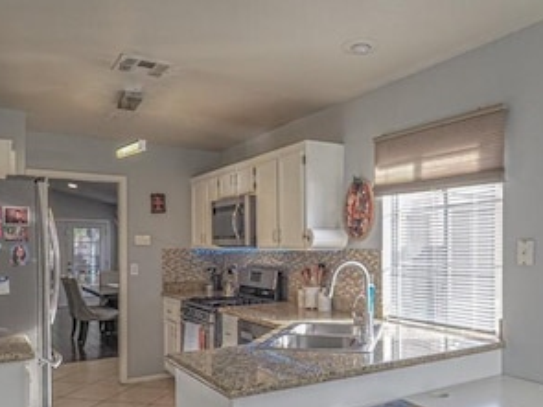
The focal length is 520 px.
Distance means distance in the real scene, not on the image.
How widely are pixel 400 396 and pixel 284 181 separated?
2.09 metres

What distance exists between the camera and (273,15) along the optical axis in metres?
2.50

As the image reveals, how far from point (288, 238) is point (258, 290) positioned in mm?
1127

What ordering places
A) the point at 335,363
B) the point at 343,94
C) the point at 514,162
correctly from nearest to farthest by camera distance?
the point at 335,363
the point at 514,162
the point at 343,94

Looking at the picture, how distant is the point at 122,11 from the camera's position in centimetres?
250

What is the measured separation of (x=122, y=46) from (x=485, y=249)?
2.18 metres

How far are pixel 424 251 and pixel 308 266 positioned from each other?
4.36 ft

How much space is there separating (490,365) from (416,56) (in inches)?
66.8

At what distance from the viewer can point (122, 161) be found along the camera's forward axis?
534cm

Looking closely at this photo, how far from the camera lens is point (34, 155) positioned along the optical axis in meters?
5.06

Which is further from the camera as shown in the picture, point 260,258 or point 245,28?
point 260,258

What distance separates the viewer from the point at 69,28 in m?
2.70

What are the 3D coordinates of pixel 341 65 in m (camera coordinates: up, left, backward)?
(0.78, -0.42, -3.10)

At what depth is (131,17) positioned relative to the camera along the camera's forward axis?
101 inches

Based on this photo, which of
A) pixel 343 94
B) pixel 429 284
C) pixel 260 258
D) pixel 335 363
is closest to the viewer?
pixel 335 363

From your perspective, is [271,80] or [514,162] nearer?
[514,162]

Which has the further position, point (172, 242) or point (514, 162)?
point (172, 242)

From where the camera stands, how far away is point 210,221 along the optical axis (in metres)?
5.04

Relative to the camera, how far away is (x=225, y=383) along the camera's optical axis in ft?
5.75

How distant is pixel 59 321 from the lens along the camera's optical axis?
8.97 metres

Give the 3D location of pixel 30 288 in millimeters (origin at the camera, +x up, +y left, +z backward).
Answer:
(-467, 1260, -2844)

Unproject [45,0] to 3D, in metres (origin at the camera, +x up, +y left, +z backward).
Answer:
(0.83, 0.94, -2.42)

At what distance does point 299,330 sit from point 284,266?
1589mm
